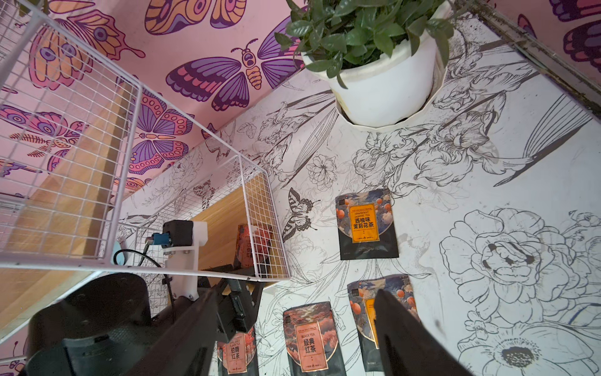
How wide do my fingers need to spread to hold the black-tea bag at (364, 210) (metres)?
0.08
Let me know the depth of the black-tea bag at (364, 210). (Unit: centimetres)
30
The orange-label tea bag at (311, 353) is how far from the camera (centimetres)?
28
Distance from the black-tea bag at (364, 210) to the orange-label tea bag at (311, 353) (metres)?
0.19
